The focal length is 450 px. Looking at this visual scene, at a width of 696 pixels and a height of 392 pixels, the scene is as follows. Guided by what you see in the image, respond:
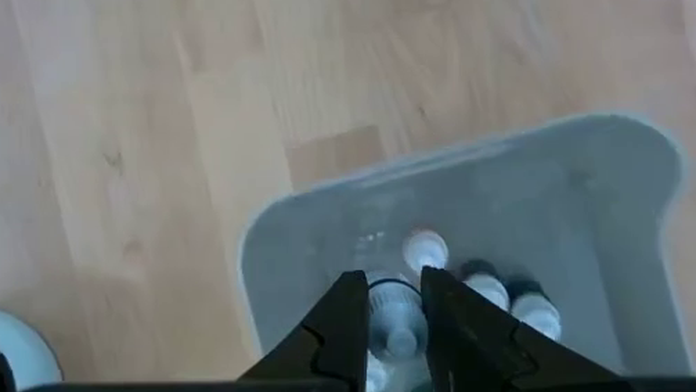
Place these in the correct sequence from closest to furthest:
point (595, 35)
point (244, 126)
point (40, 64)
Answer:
1. point (595, 35)
2. point (244, 126)
3. point (40, 64)

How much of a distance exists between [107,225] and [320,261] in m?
0.123

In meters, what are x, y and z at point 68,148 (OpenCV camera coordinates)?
(-0.156, -0.026, 0.250)

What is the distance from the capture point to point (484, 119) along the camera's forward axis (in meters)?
0.206

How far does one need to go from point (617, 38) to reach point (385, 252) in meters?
0.140

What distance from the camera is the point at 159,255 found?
241 mm

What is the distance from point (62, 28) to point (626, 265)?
307mm

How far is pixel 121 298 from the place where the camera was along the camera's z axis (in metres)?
0.247

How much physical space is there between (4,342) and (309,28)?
0.777ft

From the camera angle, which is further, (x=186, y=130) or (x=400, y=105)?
(x=186, y=130)

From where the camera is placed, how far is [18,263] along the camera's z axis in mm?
259

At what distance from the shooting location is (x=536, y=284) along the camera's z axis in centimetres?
20.4

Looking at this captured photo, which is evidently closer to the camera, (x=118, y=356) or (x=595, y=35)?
(x=595, y=35)

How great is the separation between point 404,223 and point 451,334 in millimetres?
139

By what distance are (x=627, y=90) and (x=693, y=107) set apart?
2.7 centimetres

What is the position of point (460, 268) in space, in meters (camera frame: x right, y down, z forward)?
(0.053, 0.034, 0.212)

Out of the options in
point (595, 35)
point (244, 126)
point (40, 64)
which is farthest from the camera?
point (40, 64)

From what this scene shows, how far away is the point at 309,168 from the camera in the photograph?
8.77 inches

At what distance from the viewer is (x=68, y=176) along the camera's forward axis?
0.250m

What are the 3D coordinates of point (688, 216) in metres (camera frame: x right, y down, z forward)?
(0.147, 0.009, 0.191)

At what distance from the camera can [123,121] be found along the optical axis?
242mm

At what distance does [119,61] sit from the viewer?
241 mm

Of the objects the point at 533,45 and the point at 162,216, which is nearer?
the point at 533,45
